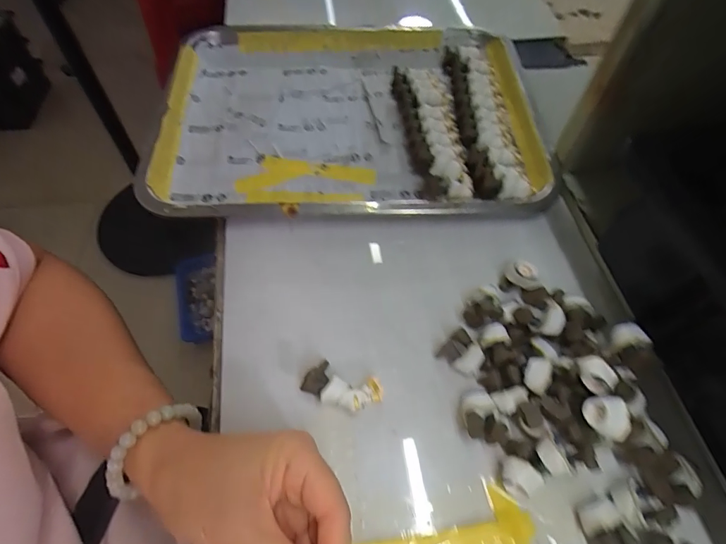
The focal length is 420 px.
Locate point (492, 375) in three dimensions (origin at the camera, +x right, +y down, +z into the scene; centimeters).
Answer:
(8.3, 6.7, 27.1)

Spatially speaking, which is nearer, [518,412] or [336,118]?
[518,412]

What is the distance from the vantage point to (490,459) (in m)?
0.25

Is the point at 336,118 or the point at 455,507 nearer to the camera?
the point at 455,507

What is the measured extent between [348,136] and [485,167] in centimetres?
13.1

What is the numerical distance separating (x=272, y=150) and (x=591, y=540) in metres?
0.36

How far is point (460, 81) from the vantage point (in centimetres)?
41.0

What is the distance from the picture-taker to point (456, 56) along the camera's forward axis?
439 millimetres

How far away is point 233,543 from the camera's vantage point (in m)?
0.18

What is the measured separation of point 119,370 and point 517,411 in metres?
0.24

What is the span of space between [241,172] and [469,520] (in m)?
0.31

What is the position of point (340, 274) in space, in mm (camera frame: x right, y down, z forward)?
(-19, 2, 371)

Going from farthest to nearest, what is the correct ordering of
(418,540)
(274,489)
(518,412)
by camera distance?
(518,412), (418,540), (274,489)

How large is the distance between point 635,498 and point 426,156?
0.875 feet

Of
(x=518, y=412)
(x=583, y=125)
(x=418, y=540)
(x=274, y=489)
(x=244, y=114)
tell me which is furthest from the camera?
(x=244, y=114)

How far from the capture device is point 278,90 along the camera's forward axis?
42.1 centimetres

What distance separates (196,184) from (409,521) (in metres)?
0.30

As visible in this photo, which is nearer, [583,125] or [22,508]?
[22,508]

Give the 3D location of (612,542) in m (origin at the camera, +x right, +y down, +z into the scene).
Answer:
(0.132, 0.143, 0.223)

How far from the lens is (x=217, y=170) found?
0.37m

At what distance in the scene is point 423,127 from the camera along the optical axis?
0.38m

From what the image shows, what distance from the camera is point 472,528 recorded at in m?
0.24

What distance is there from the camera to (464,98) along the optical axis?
1.321 ft
